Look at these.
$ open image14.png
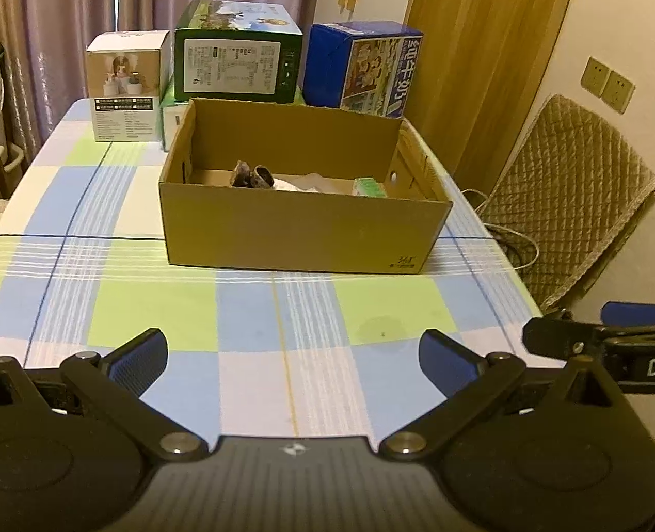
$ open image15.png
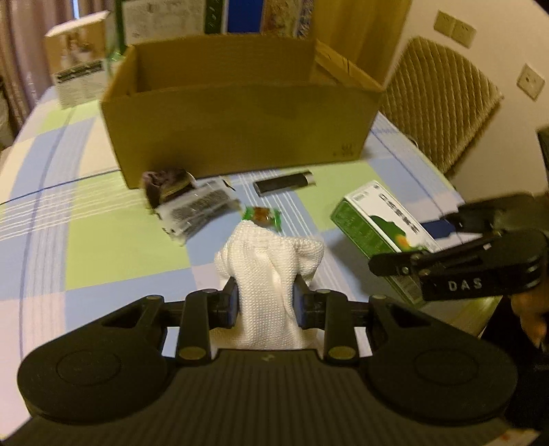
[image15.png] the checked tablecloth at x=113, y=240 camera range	24.8 cm
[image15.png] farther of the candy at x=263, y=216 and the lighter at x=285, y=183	the lighter
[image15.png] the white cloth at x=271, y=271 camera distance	14.2 cm
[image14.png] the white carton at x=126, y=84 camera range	53.2 cm
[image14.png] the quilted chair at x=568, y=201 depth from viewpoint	85.7 cm
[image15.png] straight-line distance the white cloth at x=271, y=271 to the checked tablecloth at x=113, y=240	20.4 cm
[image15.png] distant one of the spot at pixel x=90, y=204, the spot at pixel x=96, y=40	the spot at pixel x=96, y=40
